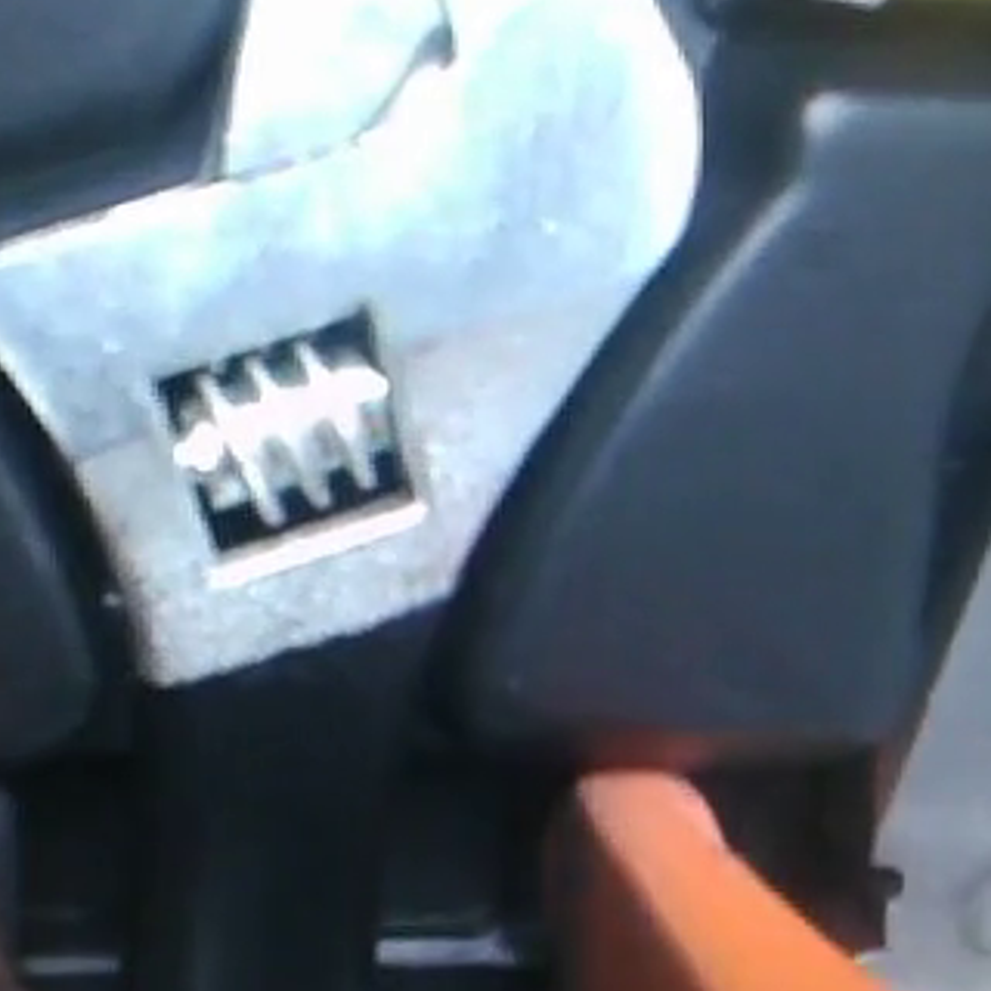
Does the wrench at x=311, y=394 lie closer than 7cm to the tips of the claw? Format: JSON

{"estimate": true}

